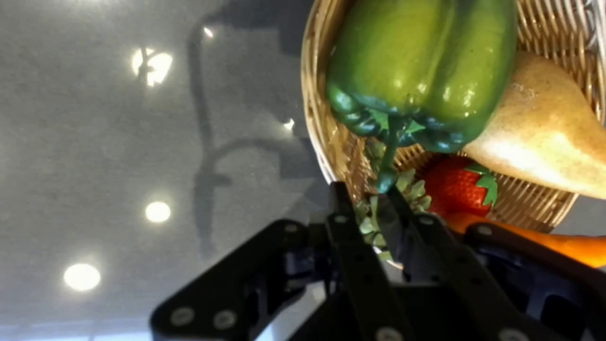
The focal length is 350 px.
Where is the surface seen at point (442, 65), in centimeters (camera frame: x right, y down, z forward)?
(5.6, -4.2, 13.9)

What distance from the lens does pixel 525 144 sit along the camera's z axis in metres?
0.182

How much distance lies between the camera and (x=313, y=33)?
0.502 feet

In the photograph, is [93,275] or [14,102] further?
[93,275]

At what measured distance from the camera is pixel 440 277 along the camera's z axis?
3.85 inches

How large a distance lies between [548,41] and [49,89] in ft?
0.923

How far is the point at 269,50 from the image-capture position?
206 mm

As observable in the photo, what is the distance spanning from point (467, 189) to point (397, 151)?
5.2cm

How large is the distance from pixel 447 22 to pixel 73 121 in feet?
0.668

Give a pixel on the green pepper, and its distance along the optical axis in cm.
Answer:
(421, 71), 14.0 cm

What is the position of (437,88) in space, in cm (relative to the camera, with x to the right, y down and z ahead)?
(5.4, -3.3, 14.1)

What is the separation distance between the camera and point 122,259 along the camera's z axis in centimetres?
25.0

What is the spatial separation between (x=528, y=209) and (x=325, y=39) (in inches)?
7.72

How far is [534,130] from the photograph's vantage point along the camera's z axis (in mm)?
178

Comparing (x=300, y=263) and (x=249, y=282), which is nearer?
(x=249, y=282)

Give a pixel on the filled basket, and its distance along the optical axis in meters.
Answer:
(310, 95), 0.162 meters

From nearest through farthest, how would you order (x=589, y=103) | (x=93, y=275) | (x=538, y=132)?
(x=538, y=132)
(x=589, y=103)
(x=93, y=275)

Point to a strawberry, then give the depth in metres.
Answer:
[454,186], 0.225 metres

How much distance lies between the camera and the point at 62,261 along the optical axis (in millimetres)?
241

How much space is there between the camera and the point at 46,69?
187 mm
